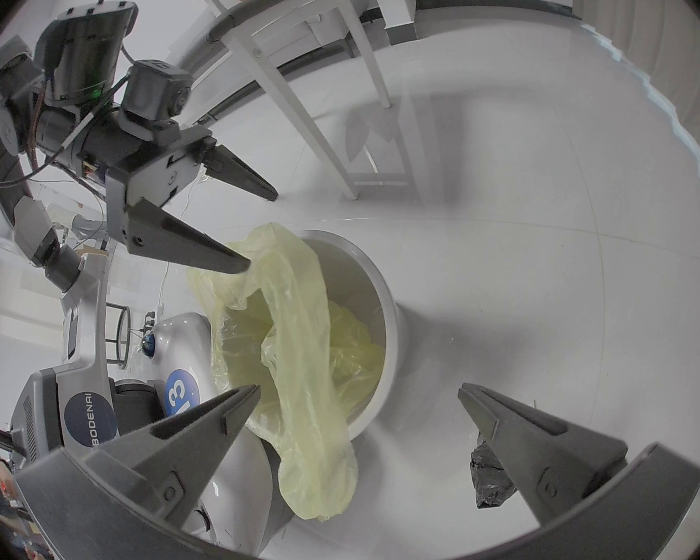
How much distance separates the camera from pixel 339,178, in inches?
17.5 inches.
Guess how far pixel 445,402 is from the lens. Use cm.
32.2 centimetres.
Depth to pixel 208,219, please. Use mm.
824 millimetres.
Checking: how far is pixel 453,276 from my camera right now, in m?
0.374 metres.
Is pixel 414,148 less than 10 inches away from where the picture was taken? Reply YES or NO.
NO.
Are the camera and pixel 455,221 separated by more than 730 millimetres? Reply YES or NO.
NO.
